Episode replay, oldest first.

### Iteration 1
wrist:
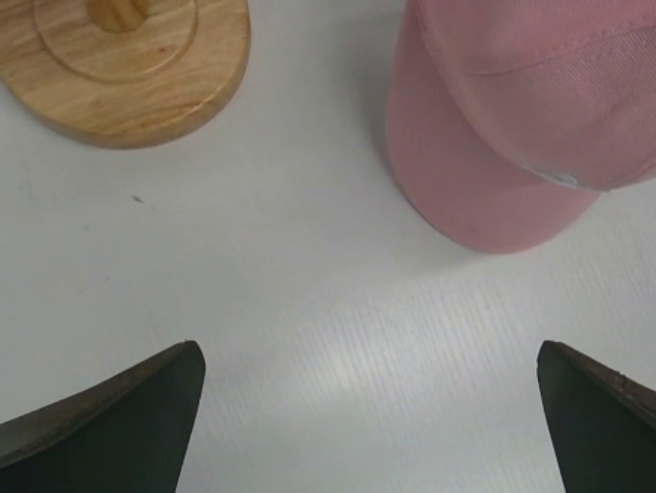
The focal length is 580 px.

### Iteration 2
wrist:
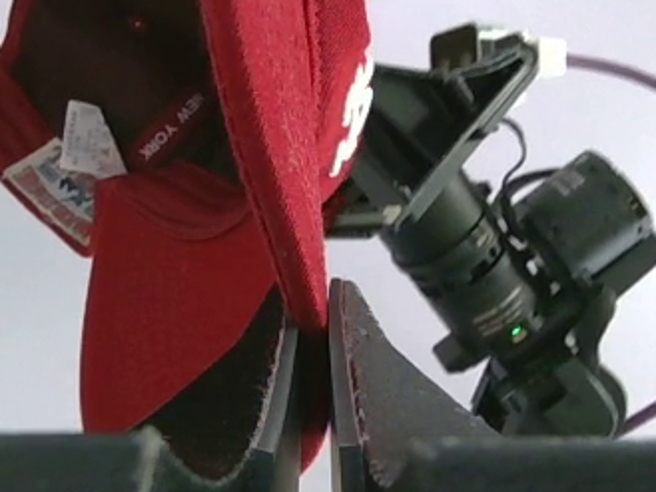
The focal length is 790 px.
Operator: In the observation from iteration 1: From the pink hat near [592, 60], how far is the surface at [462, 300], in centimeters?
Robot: Approx. 19.5 centimetres
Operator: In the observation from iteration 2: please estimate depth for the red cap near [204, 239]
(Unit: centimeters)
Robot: Approx. 19.2 centimetres
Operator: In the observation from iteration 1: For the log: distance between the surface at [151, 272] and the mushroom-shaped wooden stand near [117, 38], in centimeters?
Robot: Approx. 13.7 centimetres
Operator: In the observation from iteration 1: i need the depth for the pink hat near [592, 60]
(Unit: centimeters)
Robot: Approx. 18.9 centimetres
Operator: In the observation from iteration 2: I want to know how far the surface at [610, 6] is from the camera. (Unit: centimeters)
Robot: Approx. 85.1 centimetres
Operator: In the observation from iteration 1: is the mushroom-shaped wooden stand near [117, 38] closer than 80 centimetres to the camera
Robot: Yes
